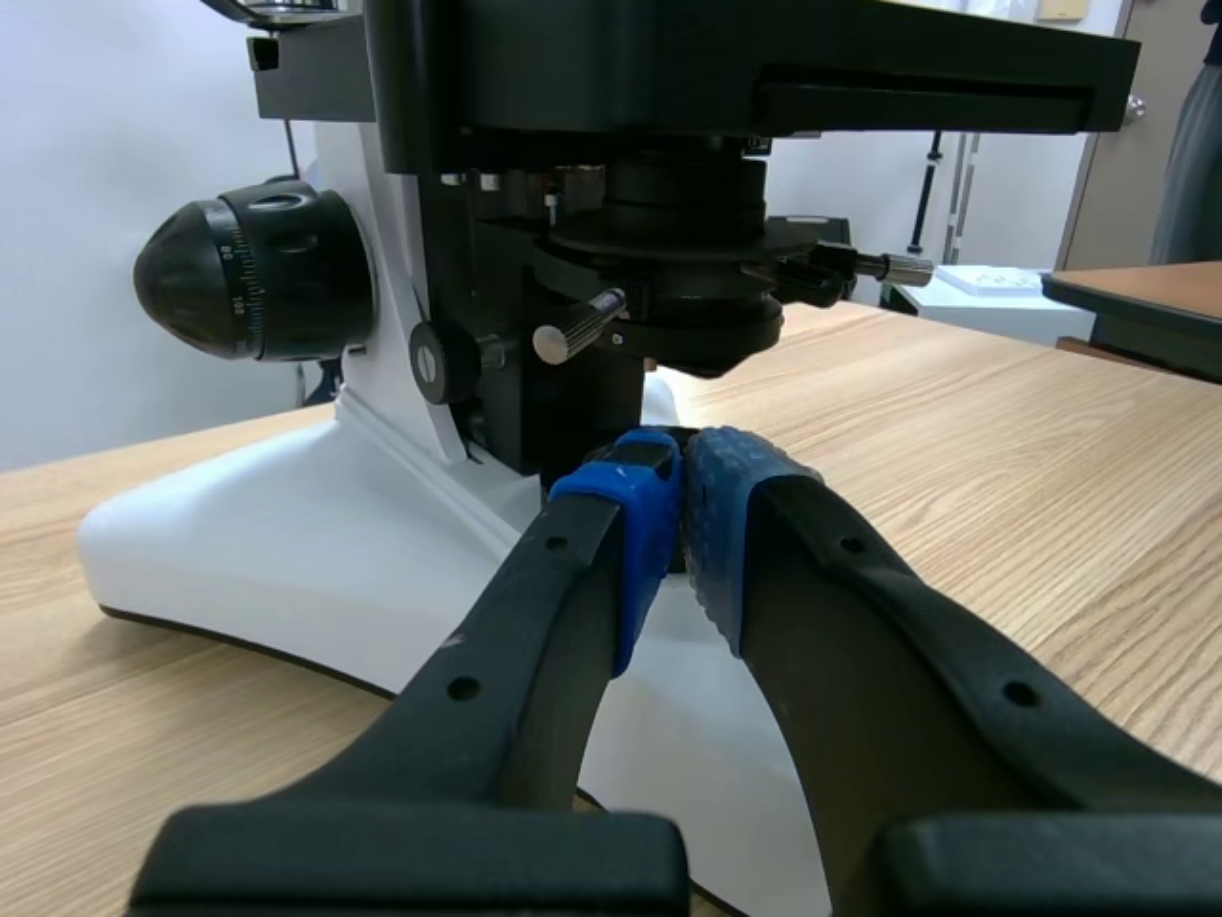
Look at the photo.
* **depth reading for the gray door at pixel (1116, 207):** 241 centimetres.
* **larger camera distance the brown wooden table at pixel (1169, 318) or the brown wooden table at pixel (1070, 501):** The brown wooden table at pixel (1169, 318).
